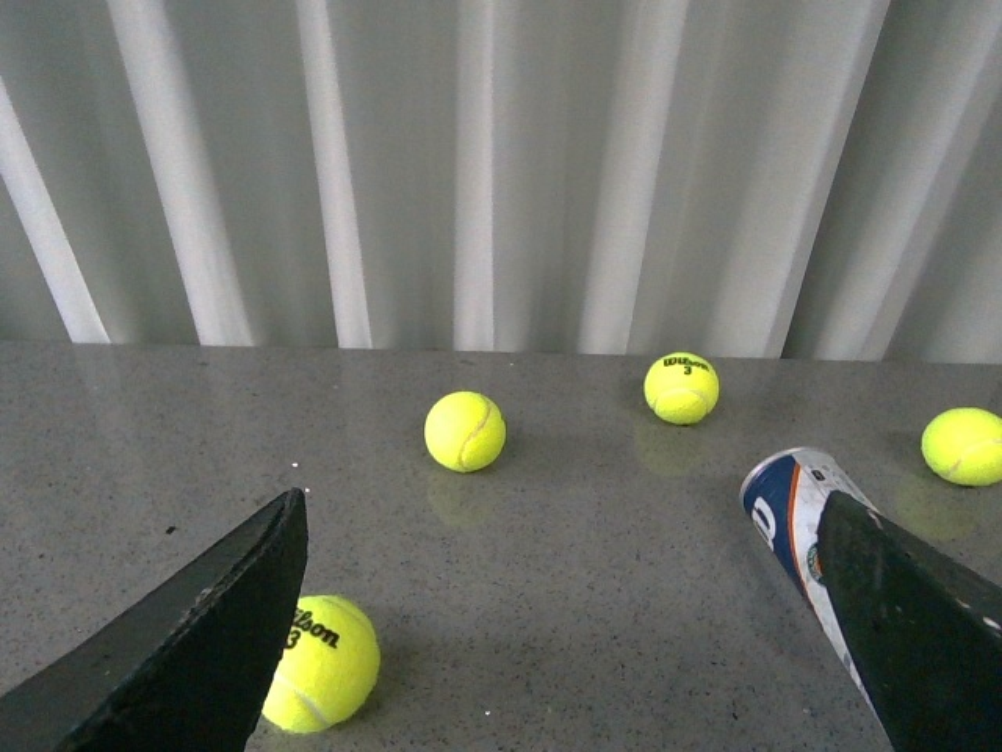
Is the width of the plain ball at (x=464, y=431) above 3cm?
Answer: Yep.
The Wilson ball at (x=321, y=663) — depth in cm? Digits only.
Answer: 30.9
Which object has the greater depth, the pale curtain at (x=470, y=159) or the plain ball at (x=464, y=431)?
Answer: pale curtain
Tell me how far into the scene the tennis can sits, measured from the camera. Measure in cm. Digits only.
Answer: 38.2
